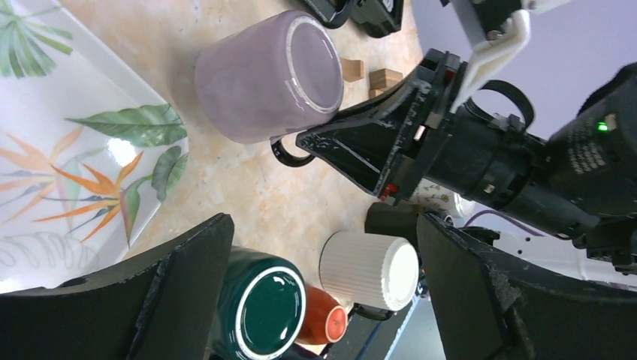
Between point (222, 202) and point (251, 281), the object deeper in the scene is point (222, 202).
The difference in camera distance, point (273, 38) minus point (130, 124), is -3.9 cm.
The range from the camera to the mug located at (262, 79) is 21.6 cm.
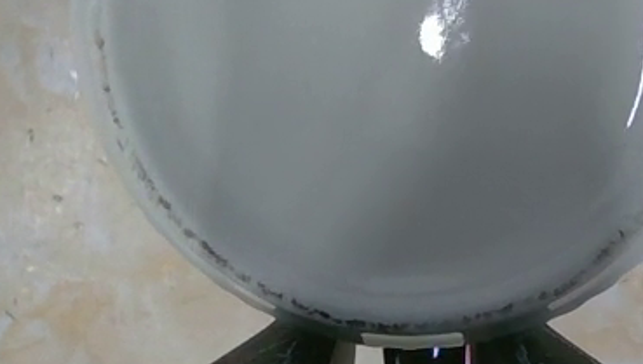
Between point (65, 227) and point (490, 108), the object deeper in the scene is point (65, 227).
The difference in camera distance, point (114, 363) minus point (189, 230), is 12.5 cm.
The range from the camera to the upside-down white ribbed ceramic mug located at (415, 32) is 8.7 cm.
